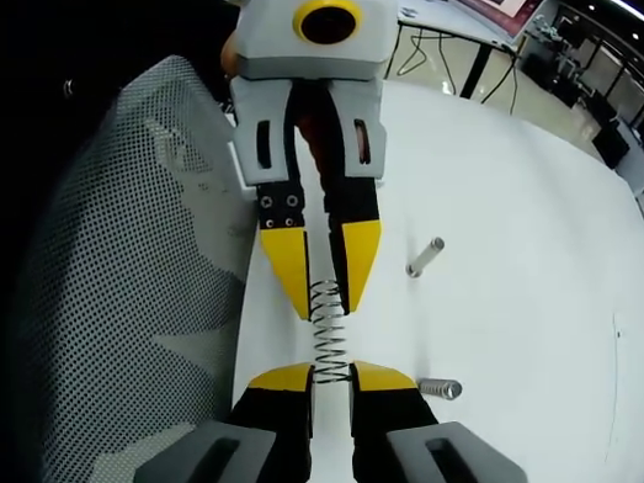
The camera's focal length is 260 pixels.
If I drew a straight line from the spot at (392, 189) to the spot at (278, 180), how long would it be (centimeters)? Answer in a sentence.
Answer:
The distance from the spot at (392, 189) to the spot at (278, 180) is 20.1 cm.
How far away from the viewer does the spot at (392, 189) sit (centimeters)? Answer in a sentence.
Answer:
The depth of the spot at (392, 189) is 29.1 cm.
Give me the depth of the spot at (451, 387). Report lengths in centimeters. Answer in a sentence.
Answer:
From the lens, the spot at (451, 387) is about 14.0 cm away.
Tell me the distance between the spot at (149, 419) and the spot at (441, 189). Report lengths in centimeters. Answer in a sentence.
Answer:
The estimated distance from the spot at (441, 189) to the spot at (149, 419) is 38.0 cm.
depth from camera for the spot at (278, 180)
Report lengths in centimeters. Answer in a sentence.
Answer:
From the look of it, the spot at (278, 180) is 12.0 cm from the camera.
